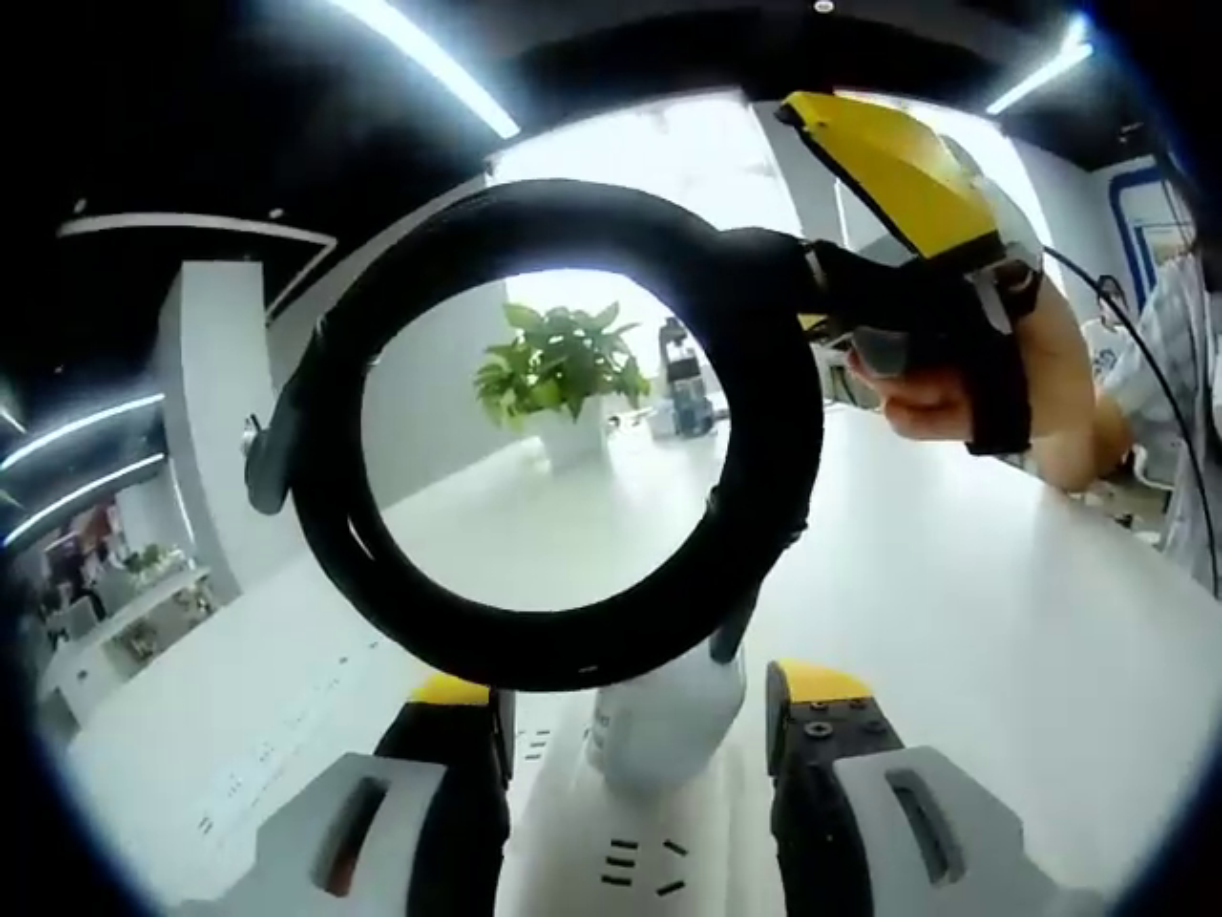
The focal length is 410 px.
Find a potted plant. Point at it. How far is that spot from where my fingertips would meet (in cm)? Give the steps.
Where the fingertips would meet: pixel (622, 638), depth ≈ 12.4 cm
Potted plant: pixel (566, 358), depth ≈ 73.7 cm
Ahead = object depth - fingertip depth = 73.7 - 12.4 = 61.3 cm
Right of the fingertips ≈ -12.0 cm
Down from the fingertips ≈ -28.5 cm
Total distance = sqrt(ahead^2 + right^2 + down^2) = sqrt(61.3^2 + (-12.0)^2 + (-28.5)^2) = 68.7 cm
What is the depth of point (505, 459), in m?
1.231
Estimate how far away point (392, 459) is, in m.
2.551
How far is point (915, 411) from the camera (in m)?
0.136
